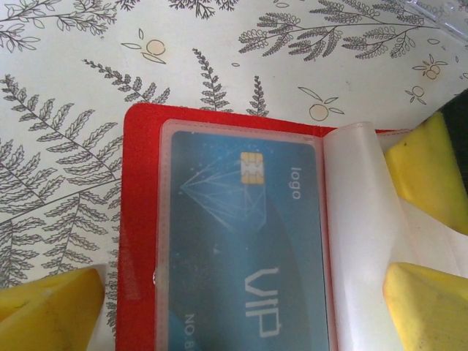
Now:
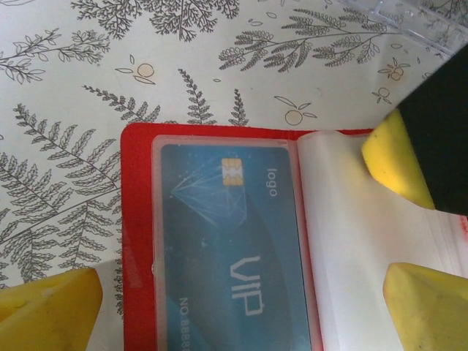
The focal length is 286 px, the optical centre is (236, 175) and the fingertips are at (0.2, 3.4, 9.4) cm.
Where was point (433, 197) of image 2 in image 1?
out of view
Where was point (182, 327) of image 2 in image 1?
[186, 349]
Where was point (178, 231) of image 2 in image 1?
[185, 234]
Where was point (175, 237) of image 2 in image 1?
[183, 241]
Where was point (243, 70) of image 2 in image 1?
[265, 55]
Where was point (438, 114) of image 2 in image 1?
out of view
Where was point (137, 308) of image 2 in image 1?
[133, 325]
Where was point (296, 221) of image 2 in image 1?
[320, 230]
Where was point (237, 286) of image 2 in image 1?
[252, 303]
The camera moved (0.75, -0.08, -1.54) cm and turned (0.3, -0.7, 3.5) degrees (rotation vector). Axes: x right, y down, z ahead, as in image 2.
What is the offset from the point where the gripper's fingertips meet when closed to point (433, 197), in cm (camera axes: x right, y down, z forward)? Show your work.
In image 1: out of view, so can't triangulate
Depth ≈ 8.9 cm
Right of the camera = (x - centre x) × depth / focal length = (433 - 236) × 8.9 / 286 = 6.1 cm
Down from the camera = (y - centre y) × depth / focal length = (197 - 175) × 8.9 / 286 = 0.7 cm
Offset = (right, down, depth) - fingertips = (6.1, 0.7, 8.9) - (0.2, 3.4, 9.4) = (5.9, -2.7, -0.5) cm
Would the fingertips close on that exact spot? no
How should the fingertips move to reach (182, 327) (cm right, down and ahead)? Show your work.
In image 1: (186, 349)
Lens distortion: small
Without the rotation = (186, 349) rotated by (-0.3, 0.7, -3.5) degrees = (200, 353)
Parallax in y = 353 - 327 = 26 px
Pixels from centre = 353 - 175 = 178 px
Depth = (focal length × move down - pixels from centre × move ahead) / parallax = (286 × (-0.08) - 178 × (-1.54)) / 26 = (-22.88 - (-274.12)) / 26 = 251.24 / 26 = 9.7 cm
Right of the camera = (x - centre x) × depth / focal length = (182 - 236) × 9.7 / 286 = -1.8 cm
Down from the camera = (y - centre y) × depth / focal length = (327 - 175) × 9.7 / 286 = 5.2 cm
Offset = (right, down, depth) - fingertips = (-1.8, 5.2, 9.7) - (0.2, 3.4, 9.4) = (-2.0, 1.8, 0.3) cm
Would the fingertips close on that exact spot? maybe
